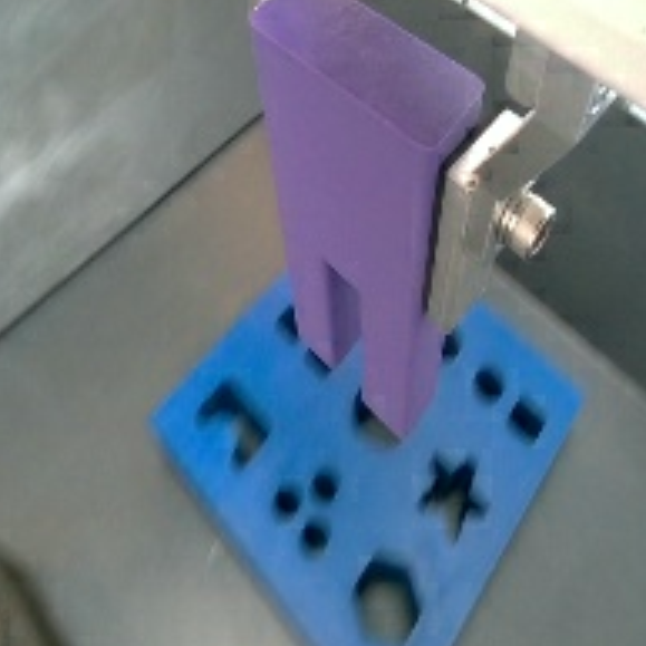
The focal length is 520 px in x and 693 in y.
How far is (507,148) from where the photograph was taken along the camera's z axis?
9.9 cm

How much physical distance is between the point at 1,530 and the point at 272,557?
0.719ft

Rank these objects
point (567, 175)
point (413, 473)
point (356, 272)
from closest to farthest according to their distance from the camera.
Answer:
point (356, 272) → point (413, 473) → point (567, 175)

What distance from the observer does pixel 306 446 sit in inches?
14.58

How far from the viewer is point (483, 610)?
36.6cm

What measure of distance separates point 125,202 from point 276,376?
0.234 meters

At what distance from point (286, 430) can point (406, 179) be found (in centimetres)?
28.1

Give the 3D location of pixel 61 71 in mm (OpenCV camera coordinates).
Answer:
(-242, -175, 491)

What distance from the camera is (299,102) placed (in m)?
0.124

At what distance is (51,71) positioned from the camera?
487mm

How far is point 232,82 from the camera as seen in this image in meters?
0.570

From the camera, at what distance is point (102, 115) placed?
508mm

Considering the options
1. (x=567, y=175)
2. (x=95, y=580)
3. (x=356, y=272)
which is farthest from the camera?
(x=567, y=175)

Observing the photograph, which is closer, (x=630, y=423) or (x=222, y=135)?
(x=630, y=423)

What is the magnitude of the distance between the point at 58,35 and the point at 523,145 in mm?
515

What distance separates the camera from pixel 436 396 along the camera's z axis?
38.3 cm

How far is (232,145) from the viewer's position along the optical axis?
57.0 cm

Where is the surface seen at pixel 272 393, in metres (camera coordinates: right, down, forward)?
(-0.037, 0.039, 0.388)

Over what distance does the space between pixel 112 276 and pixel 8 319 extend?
0.296 feet

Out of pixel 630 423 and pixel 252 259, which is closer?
pixel 630 423

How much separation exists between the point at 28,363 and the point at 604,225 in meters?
0.493

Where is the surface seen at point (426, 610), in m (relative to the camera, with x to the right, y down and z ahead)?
(0.065, 0.134, 0.322)

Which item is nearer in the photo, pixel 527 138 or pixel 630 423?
pixel 527 138
